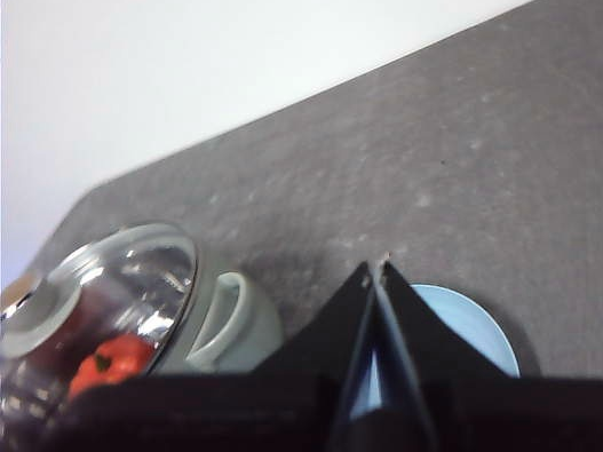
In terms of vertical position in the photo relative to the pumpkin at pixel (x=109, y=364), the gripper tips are further up.
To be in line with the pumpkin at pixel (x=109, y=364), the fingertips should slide 0.215 m to the left.
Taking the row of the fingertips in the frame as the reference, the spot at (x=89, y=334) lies below it.
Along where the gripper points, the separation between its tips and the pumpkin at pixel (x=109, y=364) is 0.221 m.
